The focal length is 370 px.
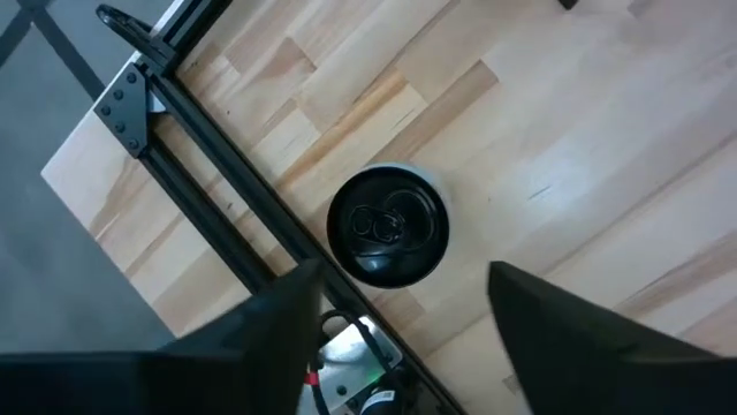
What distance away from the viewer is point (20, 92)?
137.3cm

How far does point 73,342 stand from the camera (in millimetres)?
1495

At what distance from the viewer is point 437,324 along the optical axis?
327mm

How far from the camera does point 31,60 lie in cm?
134.3

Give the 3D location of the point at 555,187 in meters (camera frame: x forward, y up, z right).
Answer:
(0.293, 0.019, 0.145)

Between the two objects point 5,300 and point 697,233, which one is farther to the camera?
point 5,300

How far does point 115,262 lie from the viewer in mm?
387

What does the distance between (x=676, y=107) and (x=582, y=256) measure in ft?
0.416

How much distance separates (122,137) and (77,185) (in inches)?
3.91

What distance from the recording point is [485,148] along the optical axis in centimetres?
29.9

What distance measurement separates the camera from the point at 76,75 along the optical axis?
4.324 feet

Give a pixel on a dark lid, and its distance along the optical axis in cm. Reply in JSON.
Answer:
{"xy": [388, 226], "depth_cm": 16.4}

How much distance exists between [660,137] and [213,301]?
0.408 metres

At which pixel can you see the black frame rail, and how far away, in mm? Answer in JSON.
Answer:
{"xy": [240, 175], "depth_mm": 326}

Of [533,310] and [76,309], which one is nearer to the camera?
[533,310]

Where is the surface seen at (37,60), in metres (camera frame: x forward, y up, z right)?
(1.339, 0.544, -1.212)

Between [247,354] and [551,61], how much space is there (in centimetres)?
30.3

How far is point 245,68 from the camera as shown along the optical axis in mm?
328

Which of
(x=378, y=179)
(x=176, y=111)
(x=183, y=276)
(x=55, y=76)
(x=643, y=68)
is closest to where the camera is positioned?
(x=378, y=179)
